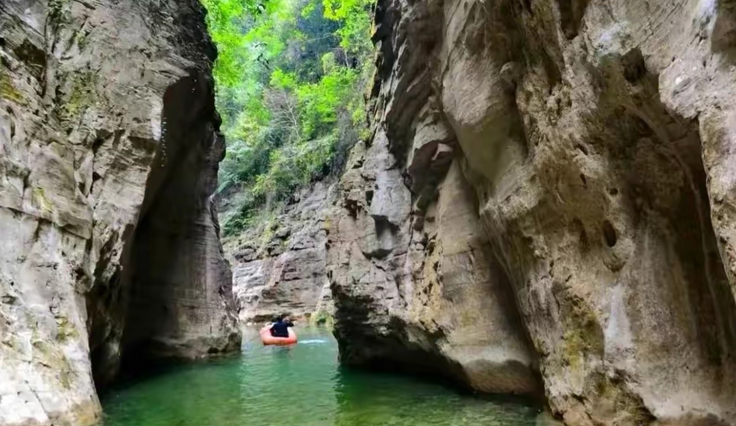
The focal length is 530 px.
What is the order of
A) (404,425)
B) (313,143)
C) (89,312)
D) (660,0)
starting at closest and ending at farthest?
1. (660,0)
2. (404,425)
3. (89,312)
4. (313,143)

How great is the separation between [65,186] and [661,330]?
25.8 feet

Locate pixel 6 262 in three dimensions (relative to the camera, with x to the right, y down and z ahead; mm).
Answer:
(-4419, 606, 6479)

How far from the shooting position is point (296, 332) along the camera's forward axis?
21538 millimetres

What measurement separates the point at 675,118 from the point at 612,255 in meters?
1.93

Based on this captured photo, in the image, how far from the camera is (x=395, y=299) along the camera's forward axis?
10511mm

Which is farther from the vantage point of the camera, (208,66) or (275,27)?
(275,27)

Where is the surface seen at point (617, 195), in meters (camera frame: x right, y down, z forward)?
(2.41, -0.17, 5.09)

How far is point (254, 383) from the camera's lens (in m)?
10.00

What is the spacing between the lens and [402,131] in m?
11.0

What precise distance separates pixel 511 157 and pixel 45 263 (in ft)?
20.8

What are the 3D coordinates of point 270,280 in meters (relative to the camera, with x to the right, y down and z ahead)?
(-4.45, 3.10, 24.18)

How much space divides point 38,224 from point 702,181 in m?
7.66

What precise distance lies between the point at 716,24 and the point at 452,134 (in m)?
5.89

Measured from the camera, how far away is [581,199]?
5610mm

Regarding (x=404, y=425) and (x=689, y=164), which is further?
(x=404, y=425)

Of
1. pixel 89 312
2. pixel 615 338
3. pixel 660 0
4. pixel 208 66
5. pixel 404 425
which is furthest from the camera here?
pixel 208 66

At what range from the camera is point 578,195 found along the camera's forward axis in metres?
5.63

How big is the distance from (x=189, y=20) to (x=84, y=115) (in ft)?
14.8

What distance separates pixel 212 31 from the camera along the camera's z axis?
1945cm

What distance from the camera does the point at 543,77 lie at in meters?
6.02

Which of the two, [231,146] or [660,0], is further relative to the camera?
[231,146]

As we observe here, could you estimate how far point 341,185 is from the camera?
13234 millimetres
